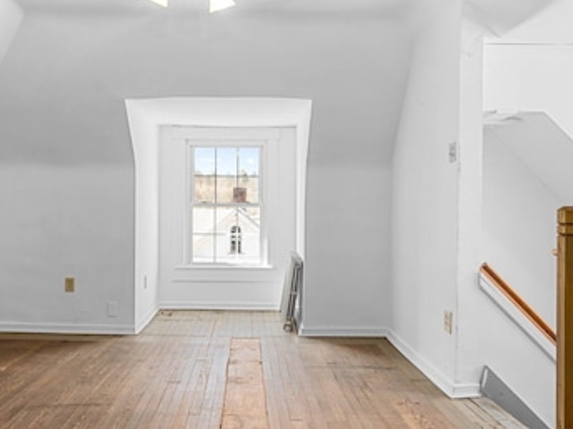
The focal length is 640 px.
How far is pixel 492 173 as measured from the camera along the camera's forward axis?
519cm

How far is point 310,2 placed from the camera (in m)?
4.27

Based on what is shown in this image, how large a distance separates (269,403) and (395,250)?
7.47 ft

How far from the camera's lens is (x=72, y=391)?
3691 millimetres

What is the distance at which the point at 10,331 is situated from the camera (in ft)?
17.9

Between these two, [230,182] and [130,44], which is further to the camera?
[230,182]

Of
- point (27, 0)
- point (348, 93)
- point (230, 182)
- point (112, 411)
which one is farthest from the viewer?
point (230, 182)

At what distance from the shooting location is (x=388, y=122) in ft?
17.4

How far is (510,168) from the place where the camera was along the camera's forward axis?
521 cm

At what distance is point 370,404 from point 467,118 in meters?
1.75

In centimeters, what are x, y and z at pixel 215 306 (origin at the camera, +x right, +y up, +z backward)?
(-80, -104, -710)

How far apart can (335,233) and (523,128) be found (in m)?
1.77

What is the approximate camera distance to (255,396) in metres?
3.69

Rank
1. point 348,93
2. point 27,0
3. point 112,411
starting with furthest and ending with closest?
1. point 348,93
2. point 27,0
3. point 112,411

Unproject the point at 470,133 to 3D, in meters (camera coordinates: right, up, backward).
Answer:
(1.07, 0.47, -3.82)

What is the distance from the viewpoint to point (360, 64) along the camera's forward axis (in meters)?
4.91

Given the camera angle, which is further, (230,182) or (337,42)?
(230,182)

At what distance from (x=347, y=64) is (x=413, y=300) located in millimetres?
1854

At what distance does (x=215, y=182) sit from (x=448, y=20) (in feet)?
12.4

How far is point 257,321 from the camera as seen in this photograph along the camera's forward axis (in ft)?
20.8

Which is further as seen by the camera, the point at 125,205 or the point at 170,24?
the point at 125,205

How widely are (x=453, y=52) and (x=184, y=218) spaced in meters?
4.04

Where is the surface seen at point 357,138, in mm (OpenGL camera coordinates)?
(589, 632, -5425)
